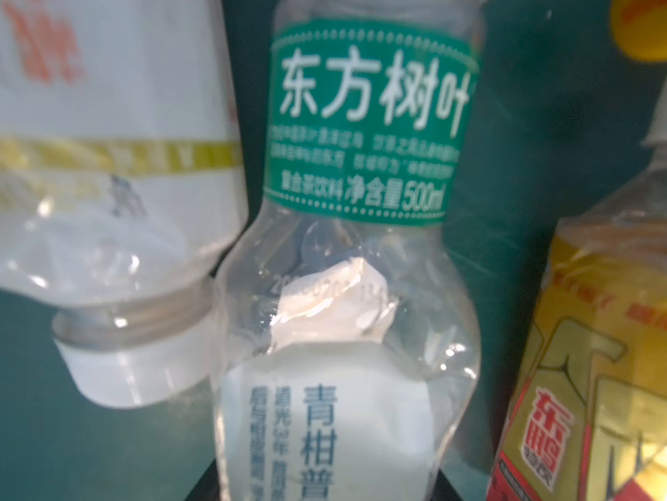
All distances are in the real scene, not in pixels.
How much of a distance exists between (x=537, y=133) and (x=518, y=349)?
0.284 feet

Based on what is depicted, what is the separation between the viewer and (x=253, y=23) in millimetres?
87

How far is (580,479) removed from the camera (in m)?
0.10

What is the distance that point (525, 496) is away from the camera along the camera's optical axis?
0.11m

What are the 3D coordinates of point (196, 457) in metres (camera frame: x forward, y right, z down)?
(0.126, -0.063, 0.088)

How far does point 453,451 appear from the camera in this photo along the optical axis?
0.498 ft

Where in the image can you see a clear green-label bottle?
[363, 127]

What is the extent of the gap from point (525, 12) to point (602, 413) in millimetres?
117

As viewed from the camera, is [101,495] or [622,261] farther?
[101,495]

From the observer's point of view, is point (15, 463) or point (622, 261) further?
point (15, 463)

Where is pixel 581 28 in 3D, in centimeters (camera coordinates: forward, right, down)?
(10.3, 7.9, -6.6)

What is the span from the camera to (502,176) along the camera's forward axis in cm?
11.3

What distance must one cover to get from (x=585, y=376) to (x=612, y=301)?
0.078 ft

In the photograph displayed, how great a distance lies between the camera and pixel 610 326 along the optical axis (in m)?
0.09

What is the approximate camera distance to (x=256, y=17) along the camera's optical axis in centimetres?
8.6

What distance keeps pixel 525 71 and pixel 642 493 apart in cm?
12.4

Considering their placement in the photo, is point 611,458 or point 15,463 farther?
point 15,463

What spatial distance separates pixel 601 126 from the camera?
0.373ft
